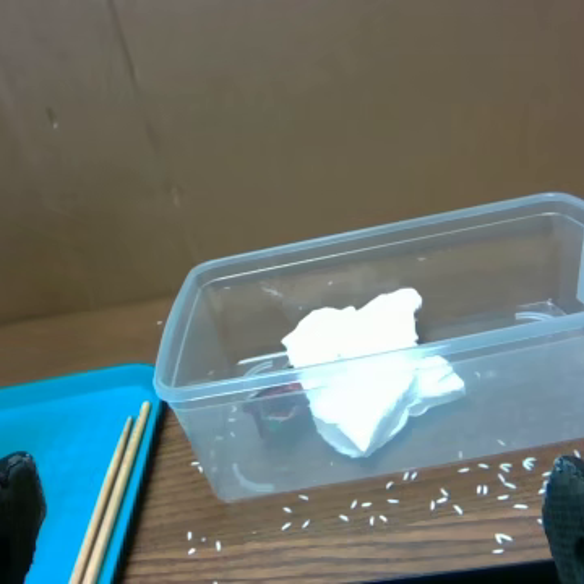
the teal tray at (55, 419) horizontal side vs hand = left
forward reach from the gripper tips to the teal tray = 30 centimetres
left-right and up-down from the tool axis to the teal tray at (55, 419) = left: 21 centimetres, down: 22 centimetres
